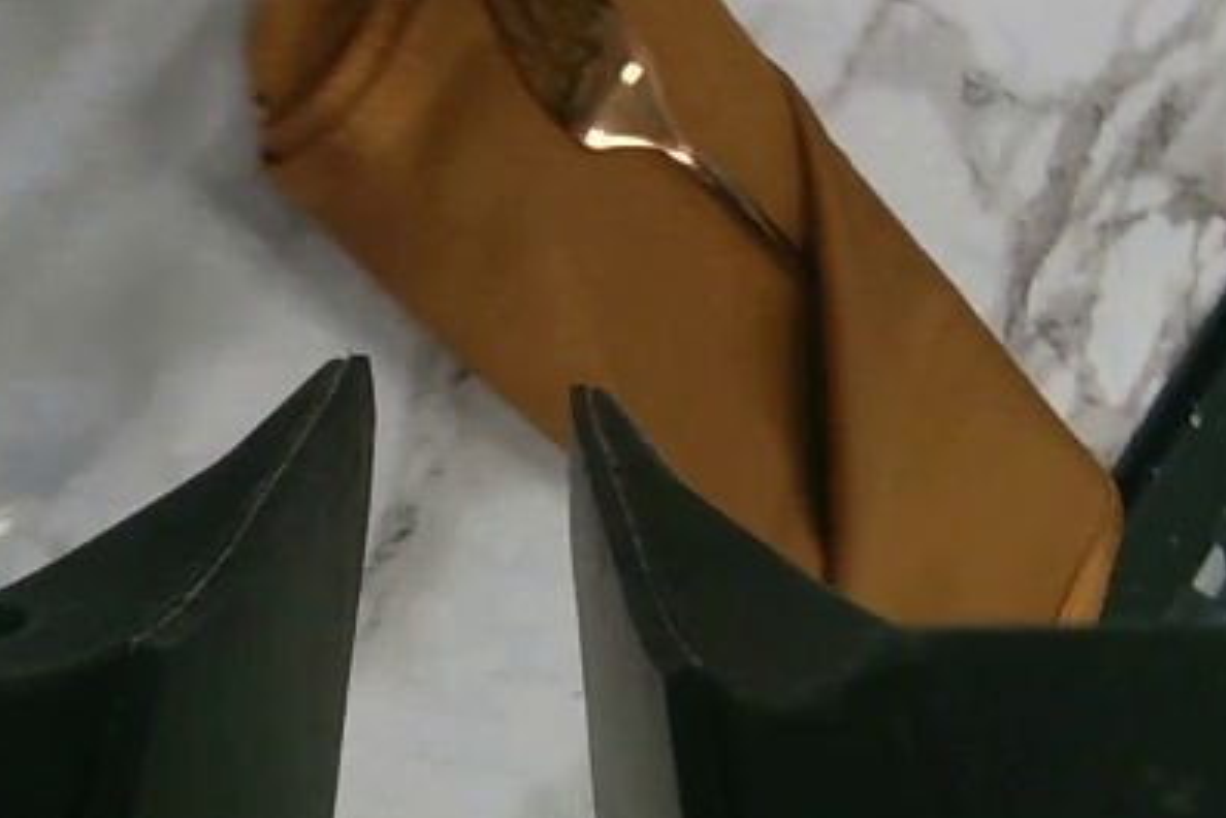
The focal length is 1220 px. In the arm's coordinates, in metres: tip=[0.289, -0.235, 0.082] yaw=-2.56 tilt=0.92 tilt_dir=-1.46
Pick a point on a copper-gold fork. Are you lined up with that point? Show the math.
Copper-gold fork: at (577, 51)
Spot straight below the gripper: (281, 343)
Error right in the image ≈ 0.049 m
Error up in the image ≈ 0.049 m
Image right, in the arm's axes = (cos(yaw), sin(yaw)) = (cos(-2.56), sin(-2.56)) = (-0.836, -0.549)
Image up, in the arm's axes = (-sin(yaw), cos(yaw)) = (0.549, -0.836)
Move = error right * image right + error up * image up = 0.049 * (-0.836, -0.549) + 0.049 * (0.549, -0.836) = (-0.014, -0.068) m
Goal = tip + move = (0.289, -0.235) + (-0.014, -0.068) = (0.275, -0.303) m
Length of the move = sqrt((-0.014)^2 + (-0.068)^2) = 0.069 m
Lined up (within 0.02 m)? 0.069 >= 0.02, so no
